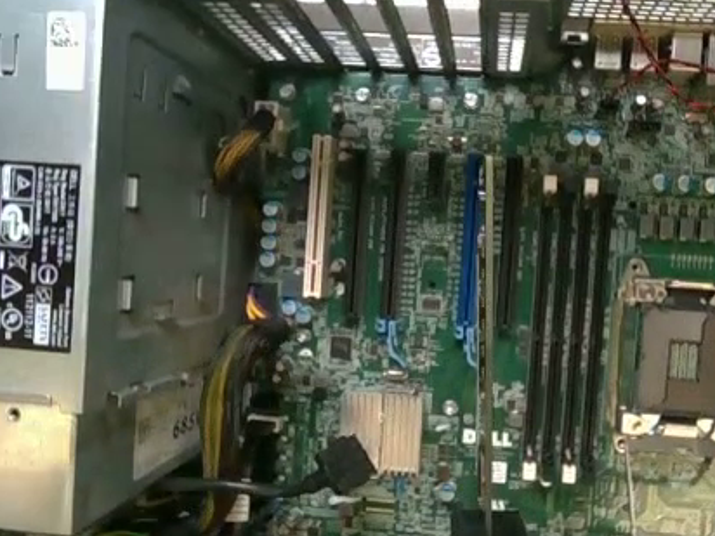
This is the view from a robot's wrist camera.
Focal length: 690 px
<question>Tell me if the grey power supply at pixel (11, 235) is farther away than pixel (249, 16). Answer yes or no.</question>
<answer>no</answer>
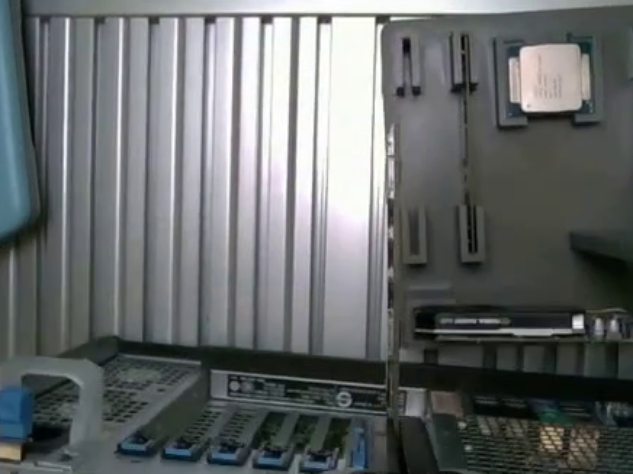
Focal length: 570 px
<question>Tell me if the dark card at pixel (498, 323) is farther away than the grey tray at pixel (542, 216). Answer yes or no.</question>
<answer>no</answer>
